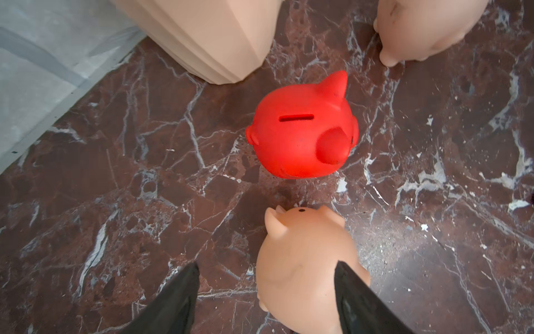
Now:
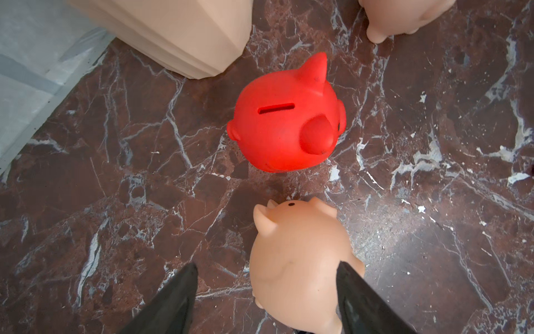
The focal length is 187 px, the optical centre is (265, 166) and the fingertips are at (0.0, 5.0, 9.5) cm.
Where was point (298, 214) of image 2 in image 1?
[308, 220]
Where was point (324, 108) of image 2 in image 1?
[341, 121]
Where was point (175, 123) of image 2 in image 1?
[192, 123]
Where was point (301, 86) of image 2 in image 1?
[321, 99]
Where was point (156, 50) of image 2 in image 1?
[186, 55]
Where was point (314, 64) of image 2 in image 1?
[335, 80]
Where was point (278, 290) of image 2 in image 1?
[286, 291]
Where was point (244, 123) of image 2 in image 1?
[264, 129]
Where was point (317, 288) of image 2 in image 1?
[324, 293]
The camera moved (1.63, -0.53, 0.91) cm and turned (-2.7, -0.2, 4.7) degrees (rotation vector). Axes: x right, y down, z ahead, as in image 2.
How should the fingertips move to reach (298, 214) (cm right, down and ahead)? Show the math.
Match in image 1: (308, 220)
Lens distortion: small
With the camera's turn undone = (308, 220) rotated by (2.7, 0.2, -4.7) degrees = (312, 207)
Disparity in x = 312 - 298 = 14 px
Pixels from centre = 312 - 265 = 47 px
Depth = (focal length * move right - pixels from centre * move ahead) / disparity = (187 * 1.63 - 47 * 0.91) / 14 = (304.81 - 42.77) / 14 = 262.04 / 14 = 18.7 cm
Right of the camera ≈ 3.2 cm
Down from the camera ≈ 4.5 cm
Offset = (right, down, depth) - fingertips = (3.2, 4.5, 18.7) - (0.0, 5.0, 9.5) = (3.2, -0.5, 9.2) cm
If I closed now, would that point be between the fingertips? no
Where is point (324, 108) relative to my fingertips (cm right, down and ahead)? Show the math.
Match in image 1: (341, 121)
Lens distortion: small
With the camera's turn undone = (341, 121) rotated by (2.7, 0.2, -4.7) degrees = (338, 105)
Disparity in x = 338 - 324 = 14 px
Pixels from centre = 338 - 265 = 73 px
Depth = (focal length * move right - pixels from centre * move ahead) / disparity = (187 * 1.63 - 73 * 0.91) / 14 = (304.81 - 66.43) / 14 = 238.38 / 14 = 17.0 cm
Right of the camera ≈ 5.4 cm
Down from the camera ≈ -5.0 cm
Offset = (right, down, depth) - fingertips = (5.4, -5.0, 17.0) - (0.0, 5.0, 9.5) = (5.4, -10.0, 7.5) cm
If I closed now, would that point be between the fingertips? no
